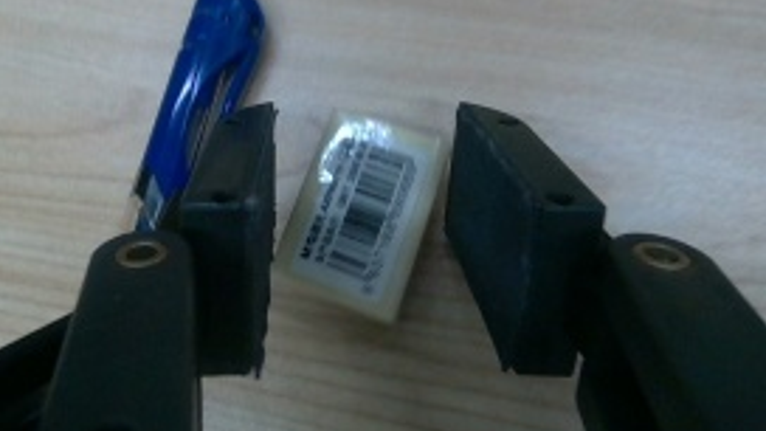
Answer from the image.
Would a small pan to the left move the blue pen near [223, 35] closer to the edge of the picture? no
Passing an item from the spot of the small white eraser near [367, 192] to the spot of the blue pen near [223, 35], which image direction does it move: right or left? left
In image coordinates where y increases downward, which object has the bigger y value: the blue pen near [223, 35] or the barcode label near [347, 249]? the barcode label
